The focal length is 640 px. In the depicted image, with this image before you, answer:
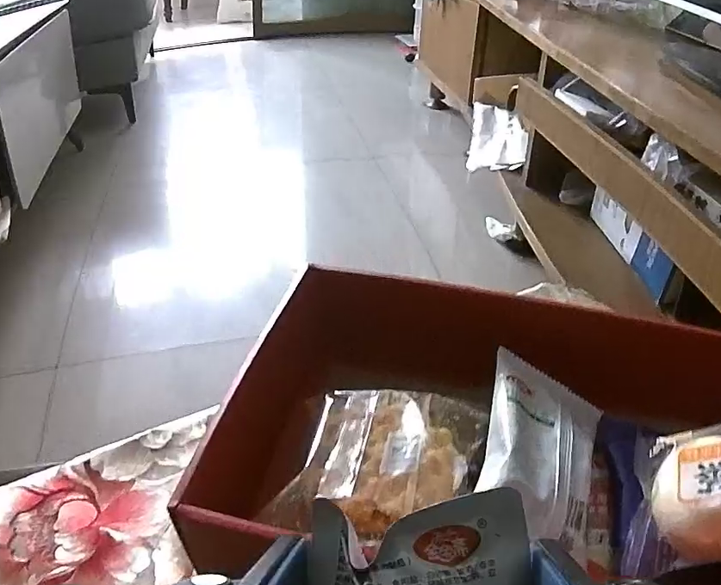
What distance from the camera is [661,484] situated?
0.853 feet

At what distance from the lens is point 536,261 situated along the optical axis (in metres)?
1.039

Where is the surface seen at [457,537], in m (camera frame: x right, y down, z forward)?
(0.020, 0.052, 0.129)

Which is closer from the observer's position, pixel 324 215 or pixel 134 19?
pixel 324 215

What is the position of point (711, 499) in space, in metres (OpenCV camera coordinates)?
(0.151, 0.085, 0.236)

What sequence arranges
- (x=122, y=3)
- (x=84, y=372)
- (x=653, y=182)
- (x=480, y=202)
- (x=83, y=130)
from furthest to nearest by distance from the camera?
(x=83, y=130) > (x=122, y=3) > (x=480, y=202) > (x=84, y=372) > (x=653, y=182)

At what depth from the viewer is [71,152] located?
1.486 metres

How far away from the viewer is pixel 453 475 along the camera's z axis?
0.277 metres

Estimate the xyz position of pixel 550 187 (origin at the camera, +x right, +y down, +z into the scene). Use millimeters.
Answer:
(289, -170, 963)

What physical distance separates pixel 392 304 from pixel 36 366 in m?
0.660

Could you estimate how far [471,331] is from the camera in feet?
1.199

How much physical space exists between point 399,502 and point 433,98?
62.15 inches

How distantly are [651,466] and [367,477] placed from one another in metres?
0.137

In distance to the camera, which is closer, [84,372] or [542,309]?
[542,309]

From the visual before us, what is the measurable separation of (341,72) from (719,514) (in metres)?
1.985

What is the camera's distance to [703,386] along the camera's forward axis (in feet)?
1.108

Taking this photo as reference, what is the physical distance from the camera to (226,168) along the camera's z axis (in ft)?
4.485

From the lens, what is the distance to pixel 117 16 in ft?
4.742

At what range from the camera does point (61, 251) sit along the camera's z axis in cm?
107.8

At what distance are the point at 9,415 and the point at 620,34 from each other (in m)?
1.031

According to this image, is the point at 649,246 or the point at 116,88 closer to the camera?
the point at 649,246

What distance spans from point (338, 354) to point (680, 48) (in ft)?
2.416

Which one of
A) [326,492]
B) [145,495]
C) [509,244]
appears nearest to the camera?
[326,492]
